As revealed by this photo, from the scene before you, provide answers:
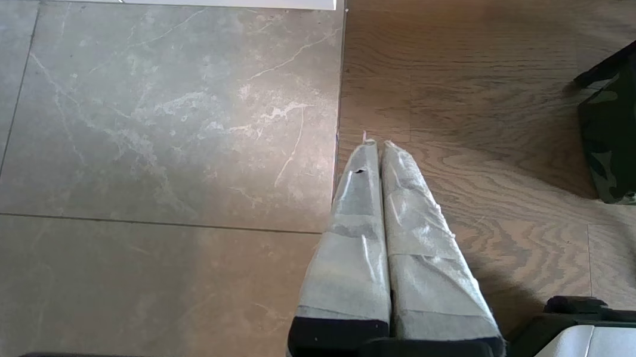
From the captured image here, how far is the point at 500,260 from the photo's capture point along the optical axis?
0.642 metres

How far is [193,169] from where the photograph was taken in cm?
71.1

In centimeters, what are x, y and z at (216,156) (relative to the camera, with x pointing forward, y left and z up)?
(71.3, 18.2, 4.0)

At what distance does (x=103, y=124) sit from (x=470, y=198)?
689mm

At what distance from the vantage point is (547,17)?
28.06 inches

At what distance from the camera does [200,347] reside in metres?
0.646

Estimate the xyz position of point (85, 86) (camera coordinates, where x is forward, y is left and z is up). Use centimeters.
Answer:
(76.4, 44.5, 17.7)

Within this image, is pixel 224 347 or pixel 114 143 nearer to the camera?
pixel 224 347

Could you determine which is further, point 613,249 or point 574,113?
point 574,113

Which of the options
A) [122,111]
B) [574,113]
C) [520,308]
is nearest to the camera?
[520,308]

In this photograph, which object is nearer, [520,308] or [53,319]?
[520,308]

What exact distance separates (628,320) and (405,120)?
440 mm

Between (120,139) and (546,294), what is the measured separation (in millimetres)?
806

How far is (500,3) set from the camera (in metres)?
0.727

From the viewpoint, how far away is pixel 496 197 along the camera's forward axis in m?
0.661

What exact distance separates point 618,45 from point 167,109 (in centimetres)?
86.4

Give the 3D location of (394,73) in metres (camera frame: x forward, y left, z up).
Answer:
(0.721, -0.147, 0.200)

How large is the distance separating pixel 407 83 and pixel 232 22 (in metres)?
0.364

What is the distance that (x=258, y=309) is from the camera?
2.129ft

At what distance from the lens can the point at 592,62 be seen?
27.13 inches

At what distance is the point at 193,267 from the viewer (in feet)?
2.212

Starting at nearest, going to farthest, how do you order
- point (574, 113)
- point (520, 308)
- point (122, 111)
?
1. point (520, 308)
2. point (574, 113)
3. point (122, 111)

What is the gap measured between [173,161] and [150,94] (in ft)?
0.471
